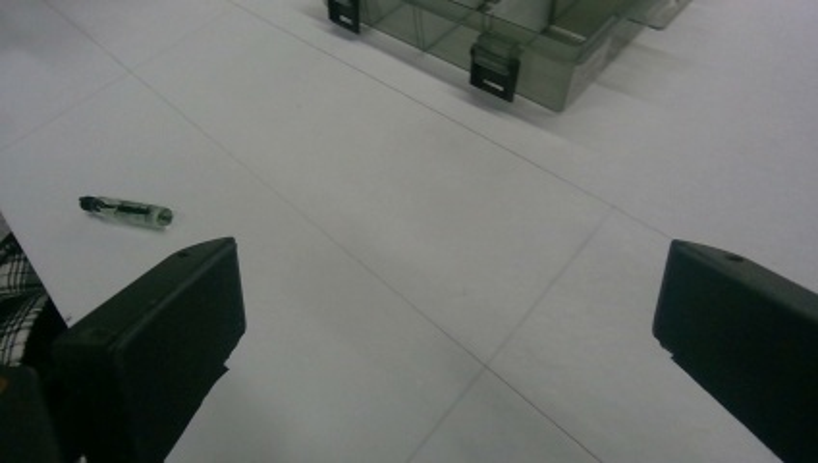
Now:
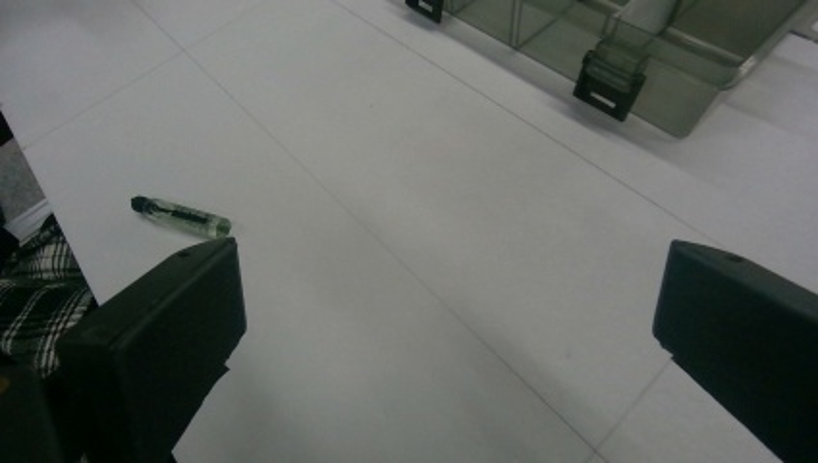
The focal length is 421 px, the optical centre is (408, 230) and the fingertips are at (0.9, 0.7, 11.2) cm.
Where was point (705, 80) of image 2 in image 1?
[563, 58]
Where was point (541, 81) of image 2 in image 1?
[445, 76]
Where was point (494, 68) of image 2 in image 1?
[406, 67]
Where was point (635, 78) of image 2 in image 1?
[510, 62]
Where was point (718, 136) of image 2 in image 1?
[590, 108]
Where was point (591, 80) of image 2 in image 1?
[481, 69]
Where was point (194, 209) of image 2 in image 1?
[137, 202]
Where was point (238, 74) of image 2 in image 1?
[181, 88]
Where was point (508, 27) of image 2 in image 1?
[414, 32]
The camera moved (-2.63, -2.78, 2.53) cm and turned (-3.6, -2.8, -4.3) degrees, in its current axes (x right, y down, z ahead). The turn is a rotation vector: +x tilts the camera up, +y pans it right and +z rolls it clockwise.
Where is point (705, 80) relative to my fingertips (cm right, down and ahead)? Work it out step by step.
In image 1: (563, 58)
Lens distortion: small
Without the rotation = (563, 58) rotated by (3.6, 2.8, 4.3) degrees = (606, 36)
Disparity in x = 606 - 705 = -99 px
Pixels from centre = 606 - 408 = 198 px
Depth = (focal length * move right - pixels from centre * move ahead) / disparity = (421 * (-2.63) - 198 * 2.53) / (-99) = (-1107.23 - 500.94) / (-99) = -1608.17 / (-99) = 16.2 cm
Right of the camera = (x - centre x) * depth / focal length = (705 - 408) * 16.2 / 421 = 11.4 cm
Down from the camera = (y - centre y) * depth / focal length = (80 - 230) * 16.2 / 421 = -5.8 cm
From the fingertips = (right, down, depth) - fingertips = (11.4, -5.8, 16.2) - (0.9, 0.7, 11.2) = (10.5, -6.5, 5.0) cm
Would the fingertips close on that exact spot? no
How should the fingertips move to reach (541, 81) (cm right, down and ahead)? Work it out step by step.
In image 1: (445, 76)
Lens distortion: small
Without the rotation = (445, 76) rotated by (3.6, 2.8, 4.3) degrees = (480, 48)
Disparity in x = 480 - 541 = -61 px
Pixels from centre = 480 - 408 = 72 px
Depth = (focal length * move right - pixels from centre * move ahead) / disparity = (421 * (-2.63) - 72 * 2.53) / (-61) = (-1107.23 - 182.16) / (-61) = -1289.39 / (-61) = 21.1 cm
Right of the camera = (x - centre x) * depth / focal length = (541 - 408) * 21.1 / 421 = 6.7 cm
Down from the camera = (y - centre y) * depth / focal length = (81 - 230) * 21.1 / 421 = -7.5 cm
From the fingertips = (right, down, depth) - fingertips = (6.7, -7.5, 21.1) - (0.9, 0.7, 11.2) = (5.8, -8.2, 9.9) cm
Would the fingertips close on that exact spot? no
